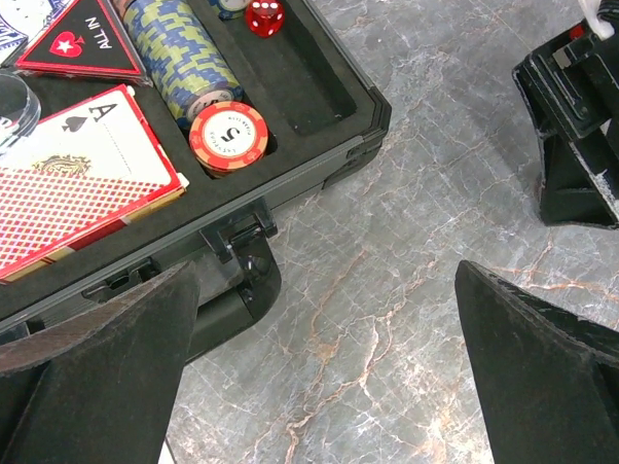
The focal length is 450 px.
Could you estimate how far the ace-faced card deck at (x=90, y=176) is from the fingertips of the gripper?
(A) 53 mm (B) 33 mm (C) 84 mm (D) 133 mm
D
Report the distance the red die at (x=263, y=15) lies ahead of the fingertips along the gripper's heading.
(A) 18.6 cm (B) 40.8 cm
A
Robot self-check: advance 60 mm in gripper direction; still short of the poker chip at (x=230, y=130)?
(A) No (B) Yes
B
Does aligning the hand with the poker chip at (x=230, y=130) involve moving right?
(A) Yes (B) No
B
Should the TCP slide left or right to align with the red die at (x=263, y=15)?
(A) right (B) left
B
